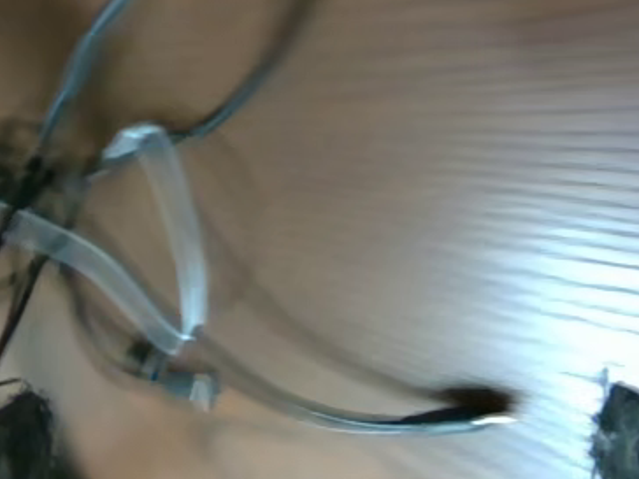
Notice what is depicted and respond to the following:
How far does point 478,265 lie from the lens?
15.3cm

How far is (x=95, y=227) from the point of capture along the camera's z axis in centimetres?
29.6

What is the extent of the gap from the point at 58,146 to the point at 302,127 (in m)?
0.174

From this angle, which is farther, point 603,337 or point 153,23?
point 153,23

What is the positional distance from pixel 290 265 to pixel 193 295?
71mm

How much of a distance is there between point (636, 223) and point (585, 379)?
44 mm

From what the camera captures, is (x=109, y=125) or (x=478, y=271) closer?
(x=478, y=271)

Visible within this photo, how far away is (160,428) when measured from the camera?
0.332 metres

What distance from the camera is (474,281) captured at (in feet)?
0.510

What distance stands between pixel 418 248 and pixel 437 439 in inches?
2.65

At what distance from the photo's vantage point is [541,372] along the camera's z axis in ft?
0.498

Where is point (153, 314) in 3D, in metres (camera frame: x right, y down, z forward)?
(-0.084, 0.038, 0.288)

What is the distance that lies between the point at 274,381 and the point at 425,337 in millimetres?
86

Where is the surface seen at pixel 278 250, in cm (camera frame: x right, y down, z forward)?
(-1.5, 0.4, 20.5)

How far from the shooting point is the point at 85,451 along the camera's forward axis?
451 millimetres

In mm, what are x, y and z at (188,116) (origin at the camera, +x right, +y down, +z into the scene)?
(-49, -46, 212)

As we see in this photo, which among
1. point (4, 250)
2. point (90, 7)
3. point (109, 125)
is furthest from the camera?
point (4, 250)

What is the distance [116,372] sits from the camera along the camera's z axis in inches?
13.69

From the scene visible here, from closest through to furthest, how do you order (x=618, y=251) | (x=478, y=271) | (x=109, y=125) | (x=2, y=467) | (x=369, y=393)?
(x=2, y=467), (x=618, y=251), (x=478, y=271), (x=369, y=393), (x=109, y=125)

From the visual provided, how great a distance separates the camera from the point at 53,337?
403mm

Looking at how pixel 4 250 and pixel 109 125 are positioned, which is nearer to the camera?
pixel 109 125

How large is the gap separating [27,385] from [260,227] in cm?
39.9

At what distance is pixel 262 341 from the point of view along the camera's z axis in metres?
0.232
